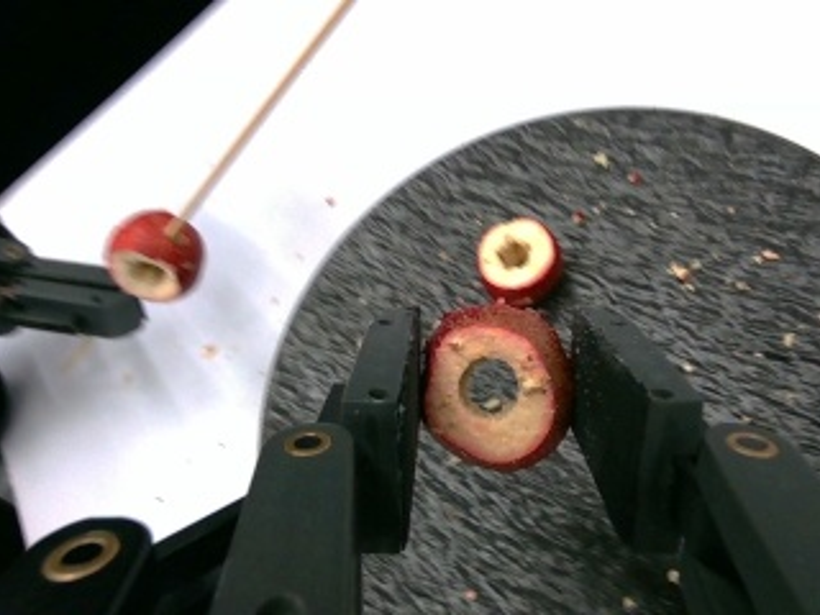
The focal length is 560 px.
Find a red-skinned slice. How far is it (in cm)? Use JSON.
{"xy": [506, 439], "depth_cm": 9.0}
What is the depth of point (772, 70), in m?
0.212
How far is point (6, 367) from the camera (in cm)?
31.5
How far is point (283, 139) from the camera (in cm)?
31.4
